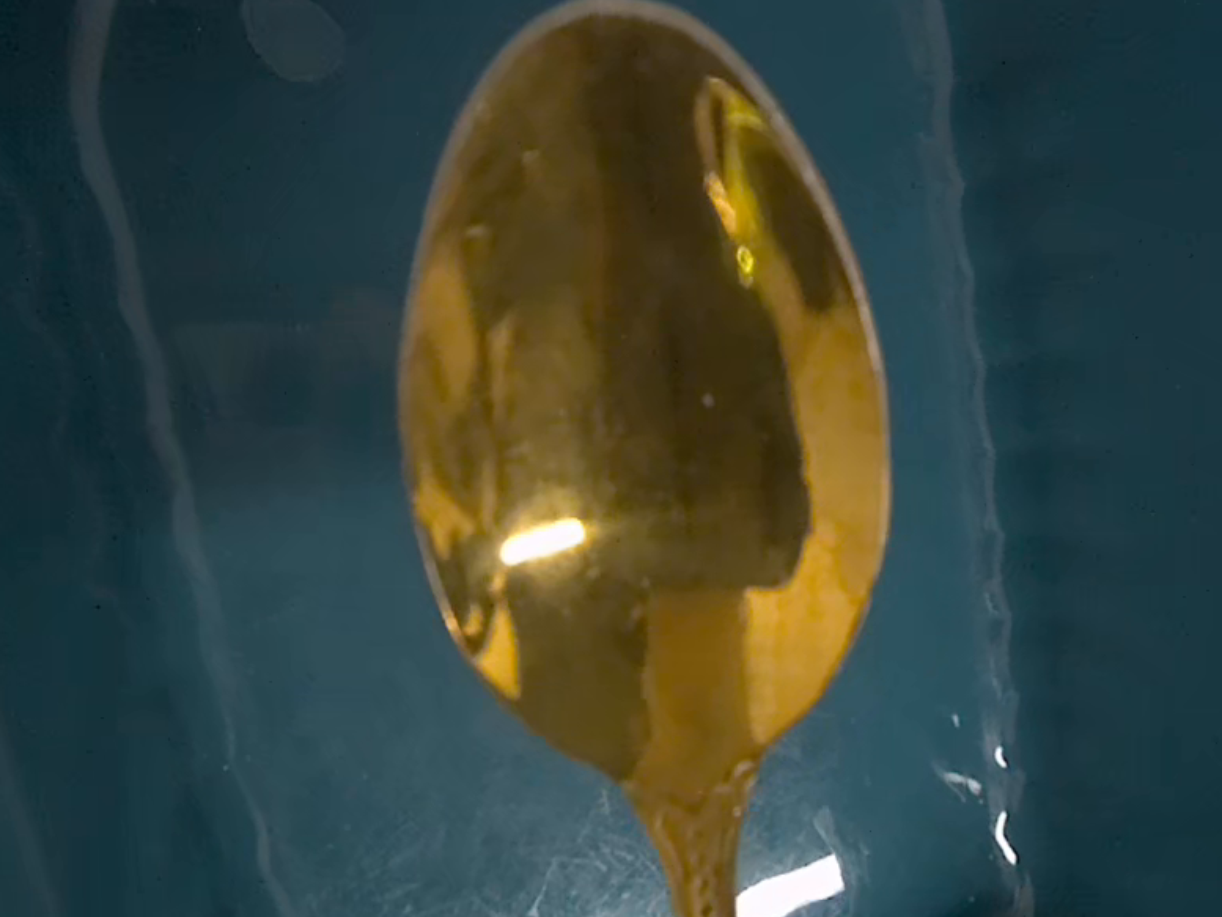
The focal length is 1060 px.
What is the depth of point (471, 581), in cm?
8.6
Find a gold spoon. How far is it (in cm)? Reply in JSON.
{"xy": [645, 420], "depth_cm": 8.3}
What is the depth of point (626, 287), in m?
0.081
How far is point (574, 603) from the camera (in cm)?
8.5
